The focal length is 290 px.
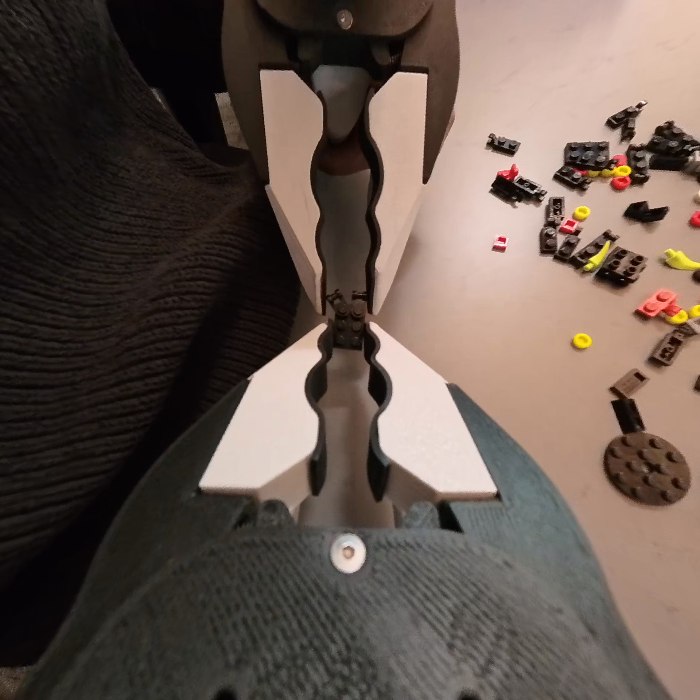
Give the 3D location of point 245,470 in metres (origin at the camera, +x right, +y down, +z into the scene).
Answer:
(-0.024, 0.027, 0.067)

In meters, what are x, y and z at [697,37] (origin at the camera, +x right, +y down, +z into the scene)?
(0.243, -0.219, 0.206)

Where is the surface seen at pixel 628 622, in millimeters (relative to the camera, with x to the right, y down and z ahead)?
(118, 116, 125)

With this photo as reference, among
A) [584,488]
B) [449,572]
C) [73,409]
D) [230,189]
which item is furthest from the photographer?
[230,189]

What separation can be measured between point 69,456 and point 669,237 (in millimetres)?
310

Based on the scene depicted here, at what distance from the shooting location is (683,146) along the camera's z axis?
0.181 metres

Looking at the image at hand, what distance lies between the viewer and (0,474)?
9.4 cm

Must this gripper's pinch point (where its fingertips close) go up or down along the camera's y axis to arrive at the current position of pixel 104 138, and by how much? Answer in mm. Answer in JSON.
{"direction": "up", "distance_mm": 93}

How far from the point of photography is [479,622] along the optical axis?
42 mm

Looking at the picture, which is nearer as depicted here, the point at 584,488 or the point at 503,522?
the point at 503,522

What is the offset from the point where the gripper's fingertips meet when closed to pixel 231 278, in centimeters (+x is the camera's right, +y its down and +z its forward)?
(-6.0, -2.2, -0.3)

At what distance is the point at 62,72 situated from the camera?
0.417 ft

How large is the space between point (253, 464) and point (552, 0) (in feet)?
1.335

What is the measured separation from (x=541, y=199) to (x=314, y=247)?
15.8 cm

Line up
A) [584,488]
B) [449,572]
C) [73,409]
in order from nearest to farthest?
[449,572]
[73,409]
[584,488]

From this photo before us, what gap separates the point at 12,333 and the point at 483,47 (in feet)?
1.185

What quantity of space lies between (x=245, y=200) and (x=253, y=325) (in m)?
0.074

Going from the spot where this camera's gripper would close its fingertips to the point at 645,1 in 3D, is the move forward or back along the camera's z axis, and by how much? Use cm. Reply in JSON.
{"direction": "forward", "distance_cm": 7.1}

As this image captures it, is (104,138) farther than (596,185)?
No

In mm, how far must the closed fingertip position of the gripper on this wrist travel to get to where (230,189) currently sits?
120

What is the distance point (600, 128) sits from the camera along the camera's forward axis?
0.199m

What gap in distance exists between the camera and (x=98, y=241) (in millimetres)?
133

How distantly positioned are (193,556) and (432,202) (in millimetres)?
227

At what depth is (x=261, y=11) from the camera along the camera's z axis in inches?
4.34

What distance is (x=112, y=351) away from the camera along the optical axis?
0.390 ft

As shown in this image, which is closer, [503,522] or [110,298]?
[503,522]

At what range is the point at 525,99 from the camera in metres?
0.219
